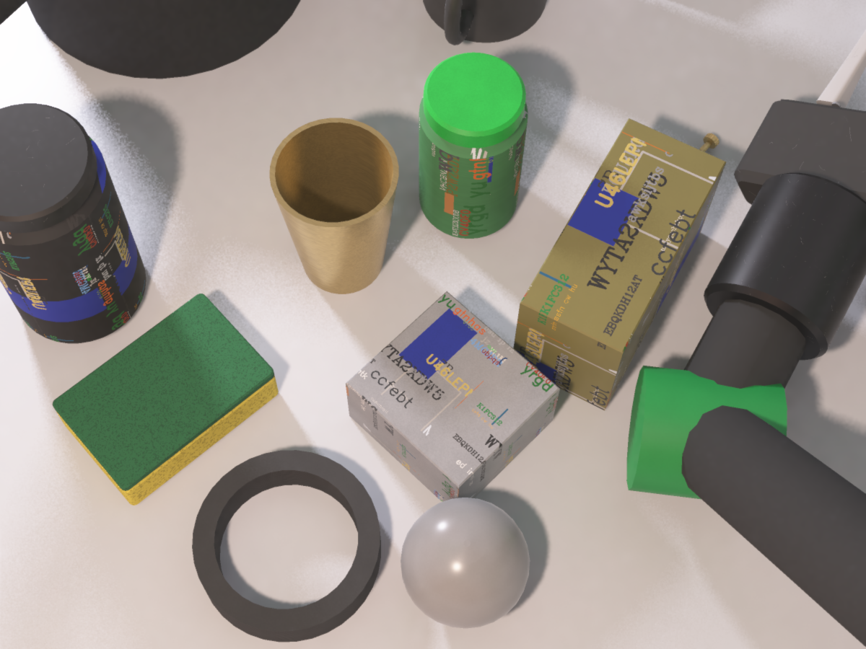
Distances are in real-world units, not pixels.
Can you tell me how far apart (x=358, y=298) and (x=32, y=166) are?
8.31 inches

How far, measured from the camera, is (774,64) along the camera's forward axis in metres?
0.889

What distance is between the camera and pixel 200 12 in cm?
82.9

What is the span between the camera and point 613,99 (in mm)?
876

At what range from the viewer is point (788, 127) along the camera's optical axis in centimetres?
77.5

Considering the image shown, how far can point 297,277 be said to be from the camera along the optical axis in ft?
2.680

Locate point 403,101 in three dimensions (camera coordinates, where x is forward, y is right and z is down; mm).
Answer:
(874, -19, -143)

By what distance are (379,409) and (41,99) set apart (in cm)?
32.4

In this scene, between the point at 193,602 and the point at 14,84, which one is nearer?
the point at 193,602

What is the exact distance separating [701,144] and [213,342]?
332 millimetres

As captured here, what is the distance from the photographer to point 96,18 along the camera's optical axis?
0.828 meters

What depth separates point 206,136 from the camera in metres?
0.860

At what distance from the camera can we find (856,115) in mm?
757

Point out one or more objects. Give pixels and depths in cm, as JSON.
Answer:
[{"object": "cup", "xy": [336, 190], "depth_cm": 80.0}, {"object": "box", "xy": [615, 262], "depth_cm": 73.3}]

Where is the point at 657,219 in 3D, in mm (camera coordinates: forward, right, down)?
(745, 123, -57)

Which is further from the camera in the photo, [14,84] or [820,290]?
[14,84]

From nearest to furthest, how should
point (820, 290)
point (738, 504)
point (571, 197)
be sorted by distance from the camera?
point (738, 504) < point (820, 290) < point (571, 197)

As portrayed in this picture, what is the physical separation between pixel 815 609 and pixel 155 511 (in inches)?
14.23
